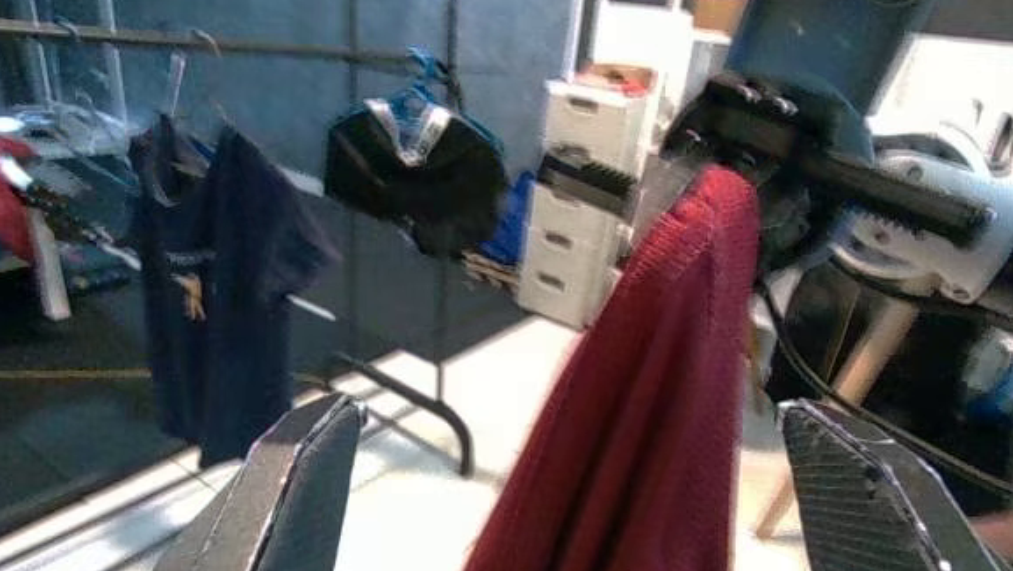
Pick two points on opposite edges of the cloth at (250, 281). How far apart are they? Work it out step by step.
Physical size ≈ 24.2 cm
Opposite edges: (144, 296), (317, 273)
Apparent size = √((317 − 144)² + (296 − 273)²) = 175 px
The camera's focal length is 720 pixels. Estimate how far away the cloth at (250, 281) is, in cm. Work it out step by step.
Depth = focal length × physical size ÷ apparent size = 720 × 24.2 ÷ 175 = 99.6 cm
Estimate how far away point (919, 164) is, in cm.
25.5
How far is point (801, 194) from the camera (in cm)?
19.4
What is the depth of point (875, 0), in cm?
19.3
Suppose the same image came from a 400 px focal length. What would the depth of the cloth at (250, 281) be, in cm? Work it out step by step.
Depth = focal length × physical size ÷ apparent size = 400 × 24.2 ÷ 175 = 55.3 cm
